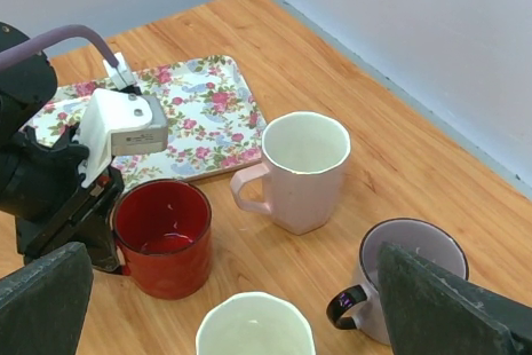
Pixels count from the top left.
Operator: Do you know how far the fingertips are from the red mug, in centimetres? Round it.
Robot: 35
